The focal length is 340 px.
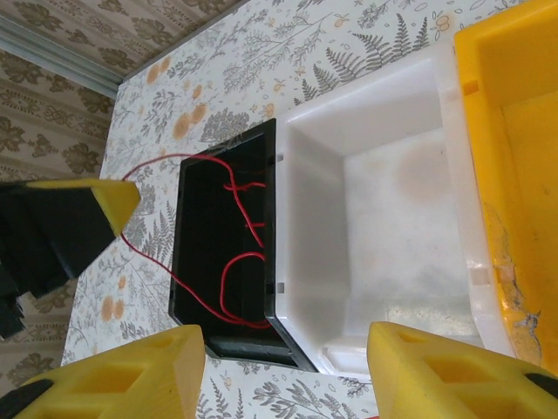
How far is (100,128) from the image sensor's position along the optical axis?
0.748 metres

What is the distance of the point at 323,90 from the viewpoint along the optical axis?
332 millimetres

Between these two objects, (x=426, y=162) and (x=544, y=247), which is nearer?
(x=544, y=247)

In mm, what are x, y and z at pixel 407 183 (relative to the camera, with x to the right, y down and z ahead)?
(94, -19, 254)

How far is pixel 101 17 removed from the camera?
0.573 m

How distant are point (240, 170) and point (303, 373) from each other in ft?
0.597

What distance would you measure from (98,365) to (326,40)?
35.0 centimetres

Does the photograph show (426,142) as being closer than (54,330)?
Yes

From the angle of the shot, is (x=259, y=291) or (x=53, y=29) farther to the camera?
(x=53, y=29)

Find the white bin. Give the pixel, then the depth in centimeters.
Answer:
(366,201), 27.3 centimeters

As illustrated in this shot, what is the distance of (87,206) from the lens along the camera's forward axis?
0.197 meters

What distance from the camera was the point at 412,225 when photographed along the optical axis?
0.244 meters

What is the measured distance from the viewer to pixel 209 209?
334 millimetres

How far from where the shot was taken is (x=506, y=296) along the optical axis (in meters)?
0.136

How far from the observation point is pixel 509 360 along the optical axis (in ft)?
0.222

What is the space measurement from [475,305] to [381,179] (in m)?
0.140

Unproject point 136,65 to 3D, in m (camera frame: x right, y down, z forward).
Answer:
(-0.305, -0.301, 0.709)
